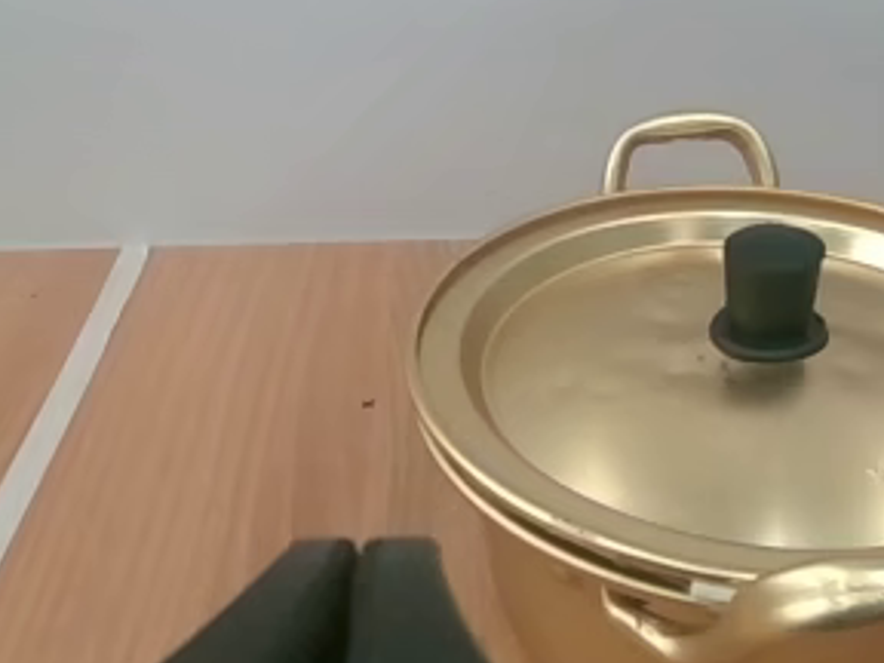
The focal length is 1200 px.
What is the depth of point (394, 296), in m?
0.460
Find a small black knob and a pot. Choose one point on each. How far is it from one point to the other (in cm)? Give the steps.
Small black knob: pixel (768, 323), depth ≈ 27.2 cm
Pot: pixel (781, 443), depth ≈ 25.1 cm
Gap in the image plane ≈ 2.5 cm
Depth gap = 27.2 - 25.1 = 2.1 cm
Straight-line distance = sqrt(gap in the image plane^2 + depth gap^2) = sqrt(2.5^2 + 2.1^2) = 3.3 cm
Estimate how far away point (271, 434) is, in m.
0.385
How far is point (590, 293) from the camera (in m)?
0.315
